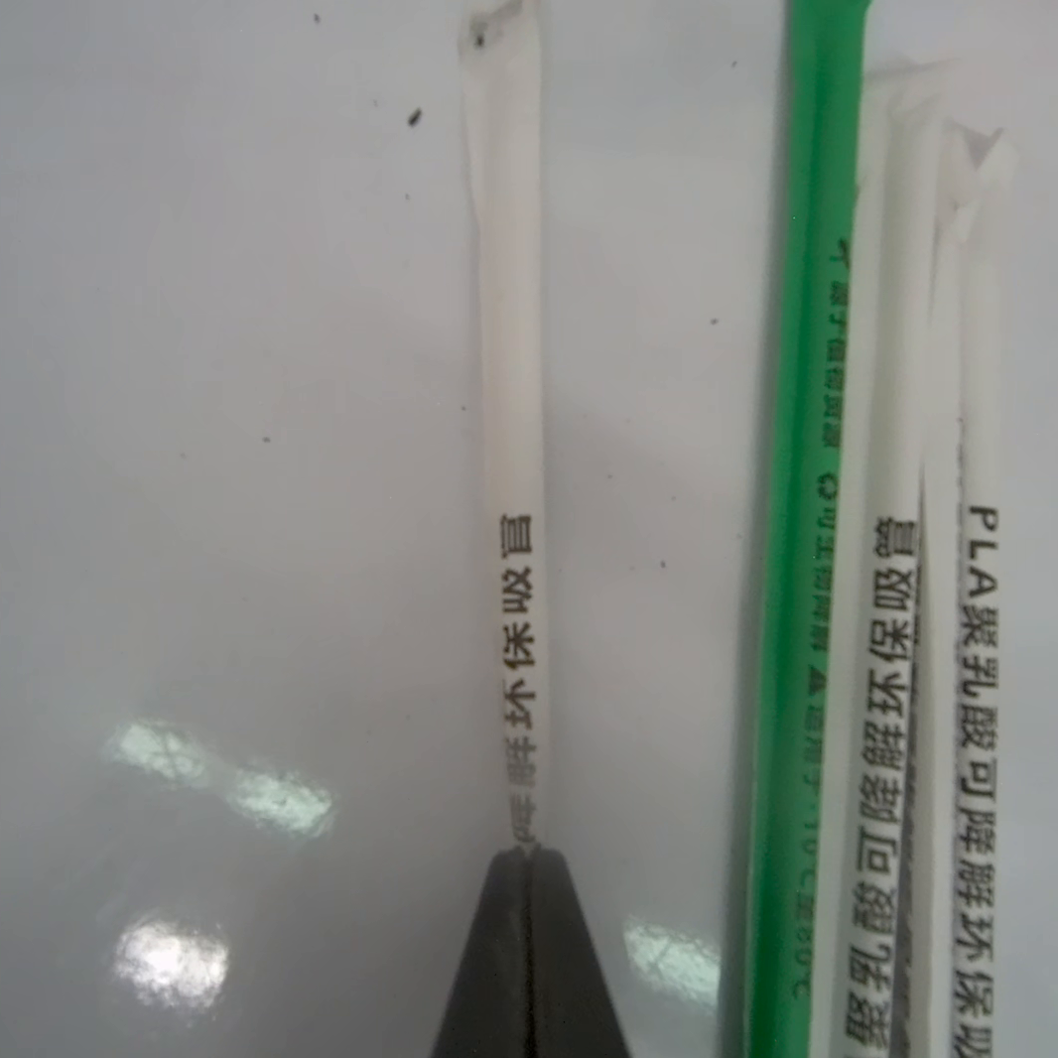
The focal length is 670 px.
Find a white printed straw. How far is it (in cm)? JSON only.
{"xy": [504, 29], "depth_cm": 11.0}
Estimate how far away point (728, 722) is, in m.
0.106
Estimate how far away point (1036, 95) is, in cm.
12.6
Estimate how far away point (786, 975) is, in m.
0.101
